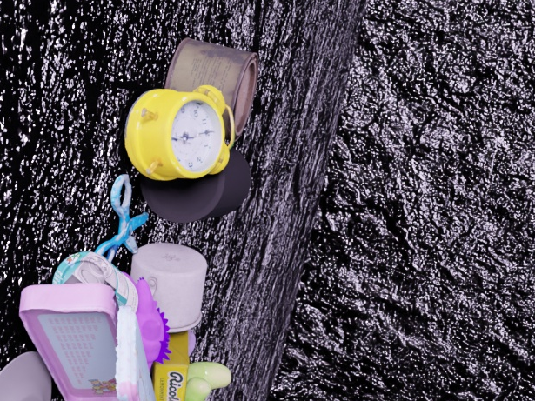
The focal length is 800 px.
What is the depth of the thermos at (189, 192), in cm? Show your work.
Edge pixels: (148, 205), (251, 172)
Actual size across the line of sight ≈ 11.8 cm
Size in pixels = √((251 − 148)² + (205 − 172)²) = 108 px
Distance from the camera = focal length × actual size / size in pixels = 800 × 11.8 / 108 = 87.4 cm
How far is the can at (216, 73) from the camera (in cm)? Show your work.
Edge pixels: (165, 78), (253, 98)
Actual size across the line of sight ≈ 9.2 cm
Size in pixels = √((253 − 165)² + (98 − 78)²) = 90 px
Distance from the camera = focal length × actual size / size in pixels = 800 × 9.2 / 90 = 81.8 cm
